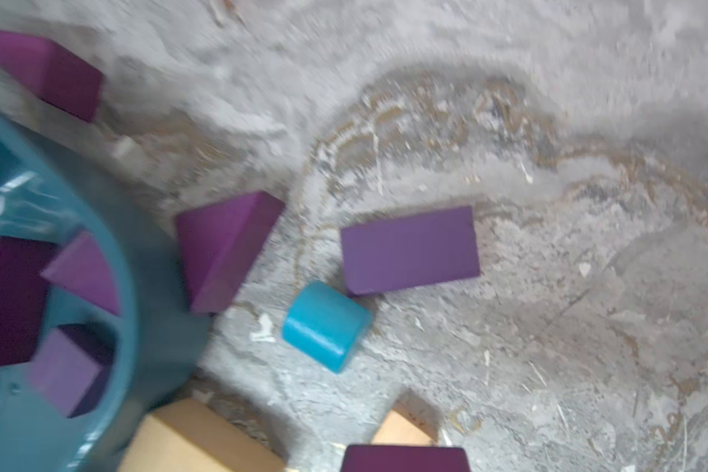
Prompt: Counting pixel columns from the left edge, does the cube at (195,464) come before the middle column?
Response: Yes

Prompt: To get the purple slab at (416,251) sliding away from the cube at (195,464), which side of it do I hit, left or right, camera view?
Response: Left

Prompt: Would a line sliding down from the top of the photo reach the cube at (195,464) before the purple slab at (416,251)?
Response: No

